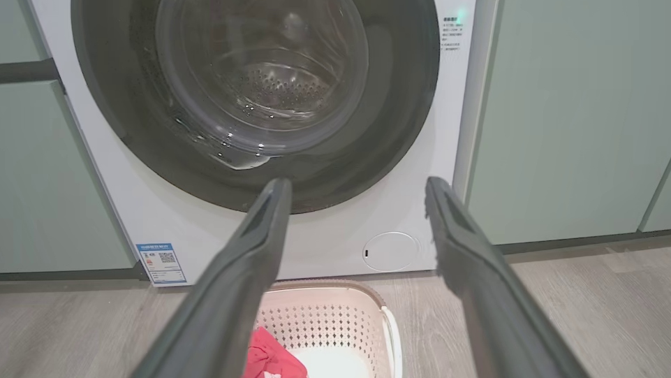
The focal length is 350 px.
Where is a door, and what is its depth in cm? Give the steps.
Position in the image: (406, 46)
Edge pixels: (79, 59), (438, 59)
Span in pixels = 438 - 79 = 359 px
Physical span: about 47.6 cm
Depth = focal length * physical span / span in pixels = 350 * 47.6 / 359 = 46.4 cm
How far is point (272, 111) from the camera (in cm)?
55.9
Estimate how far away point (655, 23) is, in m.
0.53
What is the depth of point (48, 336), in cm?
63.5
